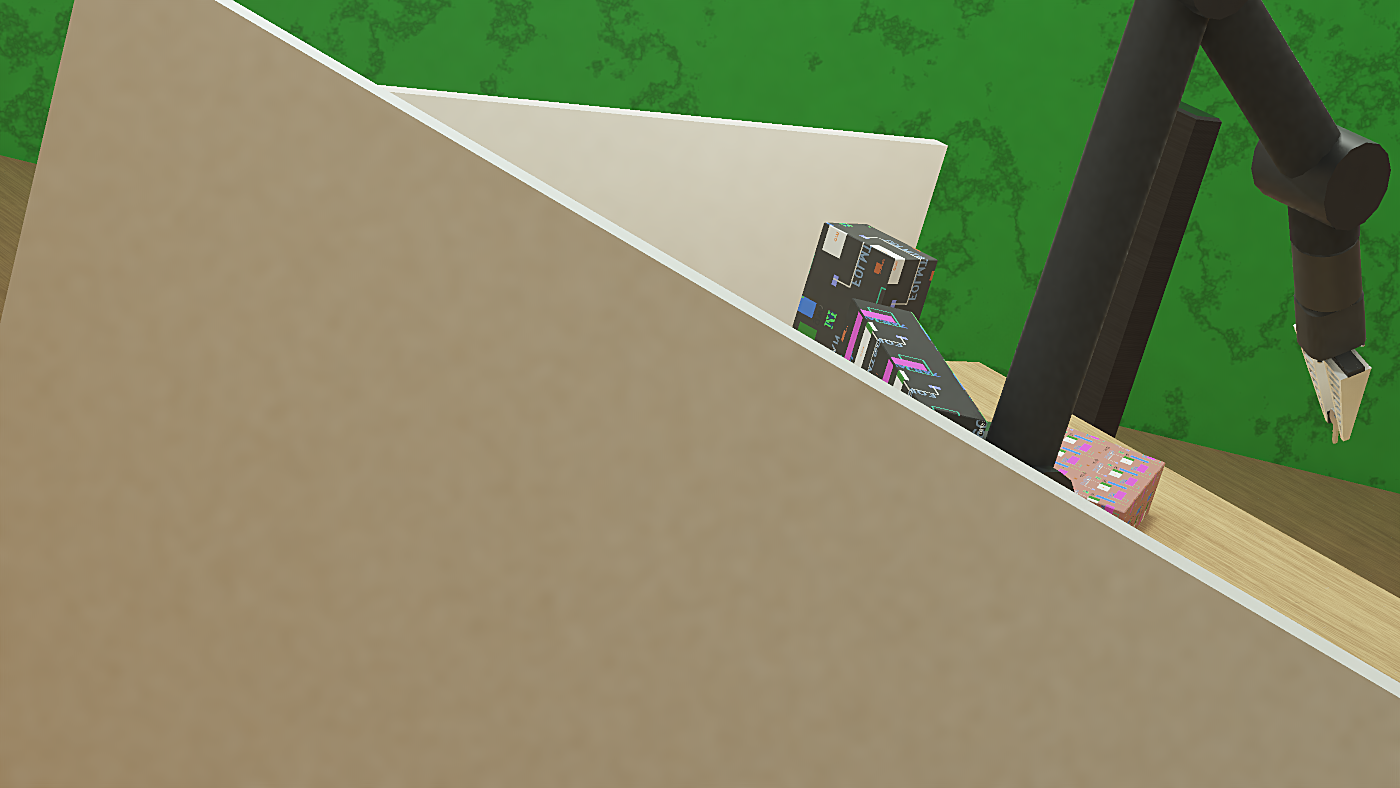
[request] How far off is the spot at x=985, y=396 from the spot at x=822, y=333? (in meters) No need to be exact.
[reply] 0.3
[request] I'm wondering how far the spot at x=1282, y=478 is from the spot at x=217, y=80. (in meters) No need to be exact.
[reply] 4.0
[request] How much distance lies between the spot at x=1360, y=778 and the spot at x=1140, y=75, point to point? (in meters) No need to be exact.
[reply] 1.0
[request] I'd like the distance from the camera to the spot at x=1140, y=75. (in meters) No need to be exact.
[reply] 2.5
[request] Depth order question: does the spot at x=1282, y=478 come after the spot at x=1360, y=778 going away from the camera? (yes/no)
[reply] yes
